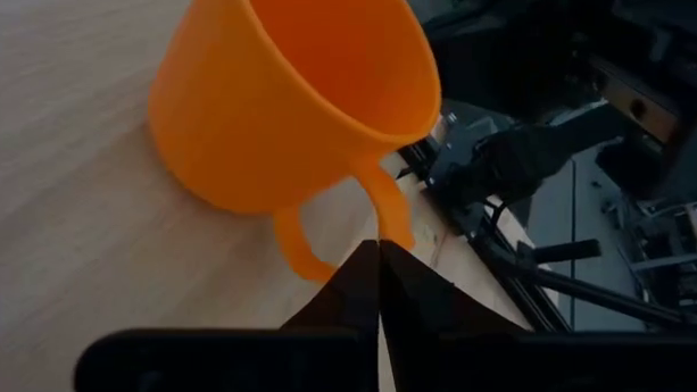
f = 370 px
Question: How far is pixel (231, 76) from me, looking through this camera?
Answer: about 10.3 cm

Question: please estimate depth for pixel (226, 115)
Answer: about 11.3 cm

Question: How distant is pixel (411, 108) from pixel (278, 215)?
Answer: about 7.6 cm

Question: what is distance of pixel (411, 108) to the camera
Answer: about 15.2 cm

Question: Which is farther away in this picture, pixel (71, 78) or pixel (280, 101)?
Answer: pixel (71, 78)

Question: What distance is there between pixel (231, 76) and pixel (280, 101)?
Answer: about 1.6 cm

